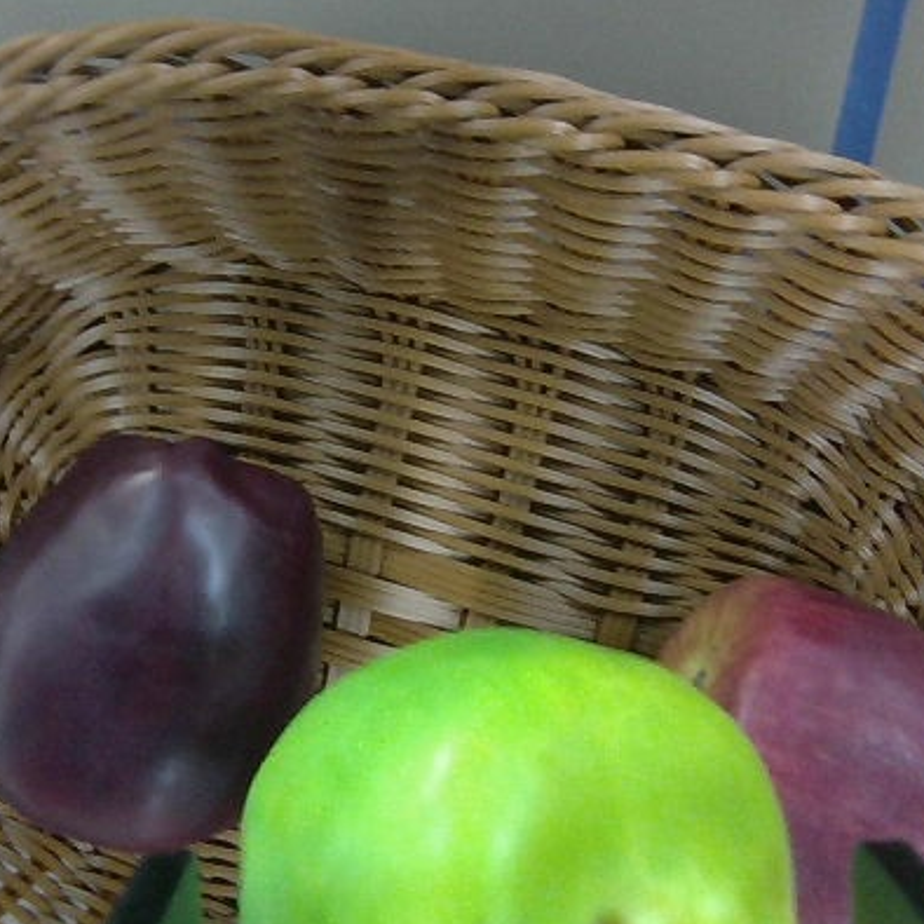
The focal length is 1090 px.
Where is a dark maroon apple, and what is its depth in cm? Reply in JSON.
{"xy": [144, 615], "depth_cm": 22.1}
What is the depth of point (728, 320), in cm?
25.2
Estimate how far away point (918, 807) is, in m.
0.203
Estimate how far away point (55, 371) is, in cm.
27.8
